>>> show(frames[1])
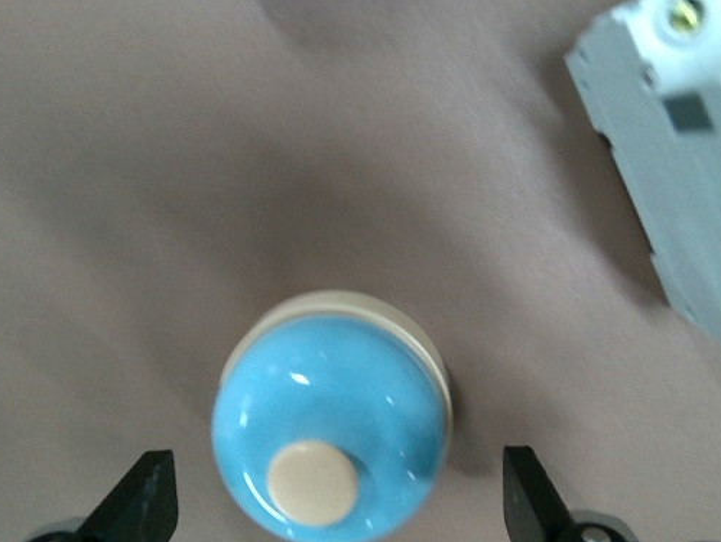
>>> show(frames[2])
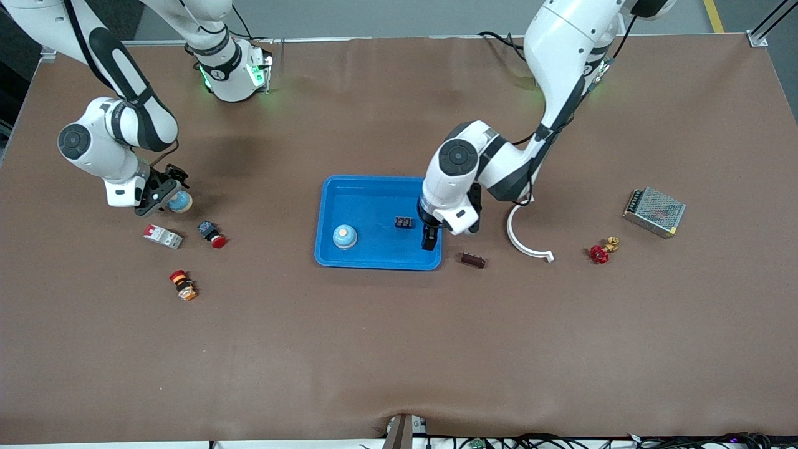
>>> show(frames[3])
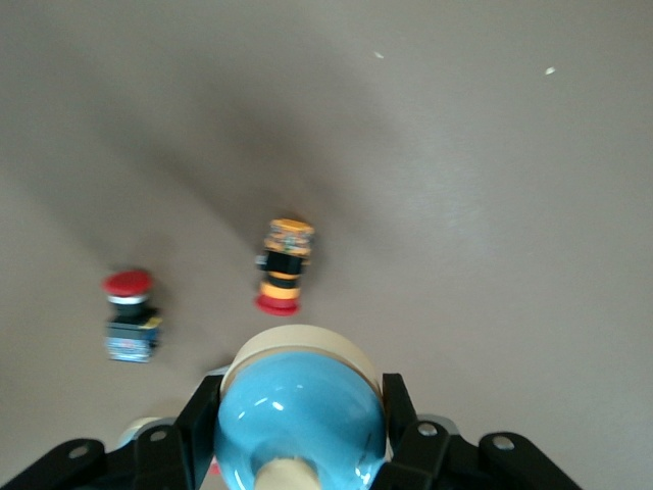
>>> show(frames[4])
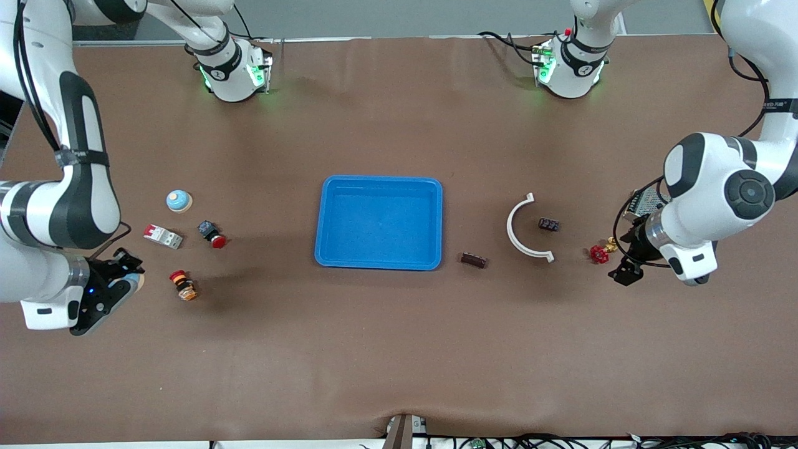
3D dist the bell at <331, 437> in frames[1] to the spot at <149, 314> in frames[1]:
0.070 m
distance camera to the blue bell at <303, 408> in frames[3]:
0.118 m
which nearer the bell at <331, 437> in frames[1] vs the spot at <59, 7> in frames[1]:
the bell at <331, 437> in frames[1]
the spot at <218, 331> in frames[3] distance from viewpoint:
0.371 m
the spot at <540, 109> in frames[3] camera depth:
0.297 m
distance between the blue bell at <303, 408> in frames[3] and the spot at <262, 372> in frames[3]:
0.018 m
